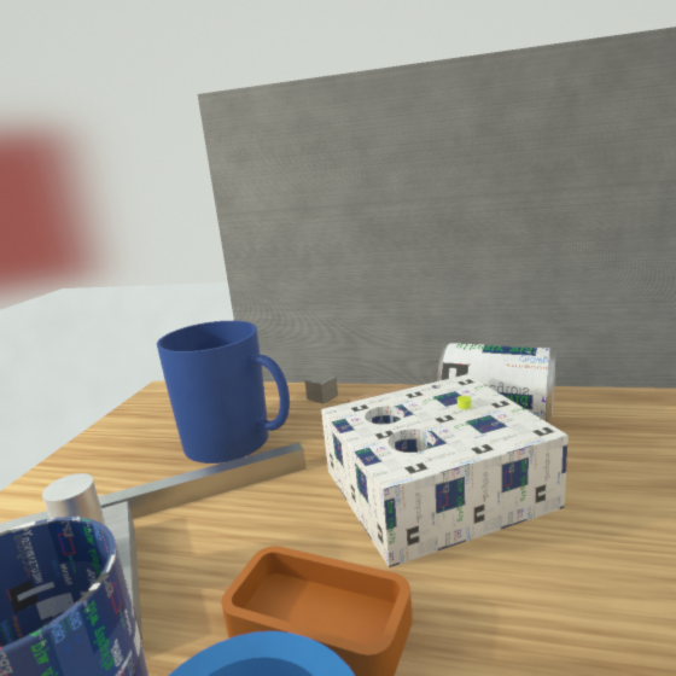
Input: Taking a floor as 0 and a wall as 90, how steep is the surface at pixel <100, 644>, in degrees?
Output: 90
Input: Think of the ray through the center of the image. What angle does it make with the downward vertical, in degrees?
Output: 72
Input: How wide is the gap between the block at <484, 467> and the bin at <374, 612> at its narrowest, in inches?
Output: 1.1
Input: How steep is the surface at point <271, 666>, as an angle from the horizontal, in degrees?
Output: 90
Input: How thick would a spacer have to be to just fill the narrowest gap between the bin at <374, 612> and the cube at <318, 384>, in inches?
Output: 10.5
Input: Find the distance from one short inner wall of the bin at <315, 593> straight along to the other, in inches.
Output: 3.8
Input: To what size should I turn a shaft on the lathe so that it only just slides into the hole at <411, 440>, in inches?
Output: 1.4
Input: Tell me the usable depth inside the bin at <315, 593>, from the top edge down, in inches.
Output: 0.7
